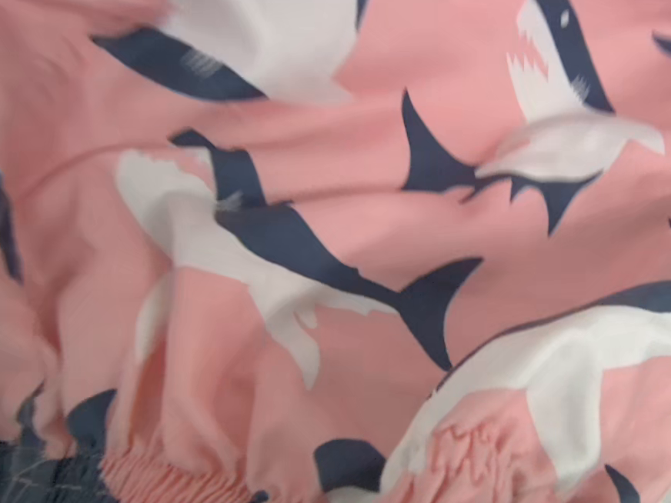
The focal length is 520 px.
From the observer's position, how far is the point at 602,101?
20.5cm

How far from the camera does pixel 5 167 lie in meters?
0.18

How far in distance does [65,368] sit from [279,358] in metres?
0.05

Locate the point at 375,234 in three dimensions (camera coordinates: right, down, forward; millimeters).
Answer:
(16, -6, 191)

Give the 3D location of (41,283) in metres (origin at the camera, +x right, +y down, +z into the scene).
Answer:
(-0.079, 0.008, 0.174)

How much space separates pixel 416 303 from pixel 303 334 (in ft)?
0.13

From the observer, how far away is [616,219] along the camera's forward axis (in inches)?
7.61

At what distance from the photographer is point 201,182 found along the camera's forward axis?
0.19 m

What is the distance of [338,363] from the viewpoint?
0.17 metres

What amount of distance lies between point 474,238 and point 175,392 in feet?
0.36

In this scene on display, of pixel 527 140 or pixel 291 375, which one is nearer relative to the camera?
pixel 291 375

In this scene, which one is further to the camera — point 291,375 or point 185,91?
point 185,91

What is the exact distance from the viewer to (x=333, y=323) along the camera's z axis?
17.7cm

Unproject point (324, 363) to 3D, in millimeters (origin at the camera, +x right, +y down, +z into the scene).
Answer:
(-2, 32, 168)

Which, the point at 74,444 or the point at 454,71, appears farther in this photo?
the point at 454,71

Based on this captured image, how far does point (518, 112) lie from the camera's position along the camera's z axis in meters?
0.20

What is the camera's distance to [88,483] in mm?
141

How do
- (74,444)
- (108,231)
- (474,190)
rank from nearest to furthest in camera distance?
1. (74,444)
2. (108,231)
3. (474,190)

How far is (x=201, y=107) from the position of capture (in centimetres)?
19.0

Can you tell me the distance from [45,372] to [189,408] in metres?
0.04

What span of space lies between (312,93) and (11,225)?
95mm

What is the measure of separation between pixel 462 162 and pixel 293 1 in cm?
8.1

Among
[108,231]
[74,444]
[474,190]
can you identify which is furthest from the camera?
[474,190]
